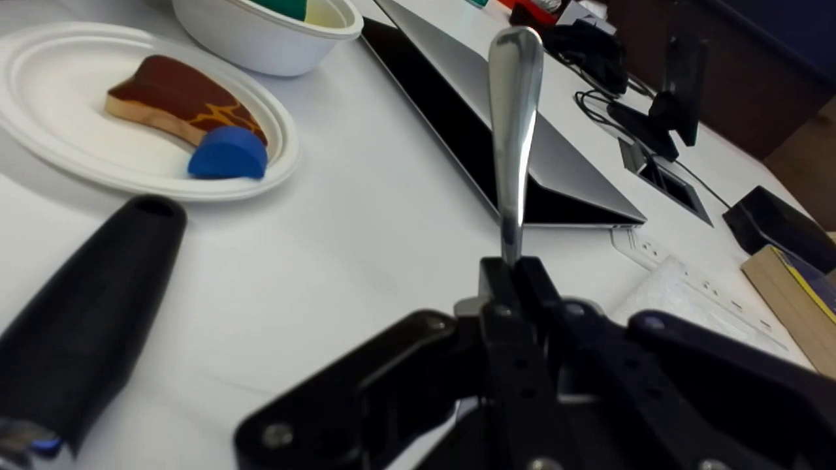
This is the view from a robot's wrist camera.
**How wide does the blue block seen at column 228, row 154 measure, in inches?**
1.4 in

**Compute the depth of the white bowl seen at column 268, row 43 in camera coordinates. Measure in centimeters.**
33.4 cm

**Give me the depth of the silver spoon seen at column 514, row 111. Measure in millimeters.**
170 mm

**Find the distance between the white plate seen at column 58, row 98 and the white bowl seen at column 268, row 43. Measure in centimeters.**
13.7 cm

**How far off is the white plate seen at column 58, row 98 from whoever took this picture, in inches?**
9.5 in

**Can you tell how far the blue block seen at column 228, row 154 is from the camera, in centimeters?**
23.9 cm

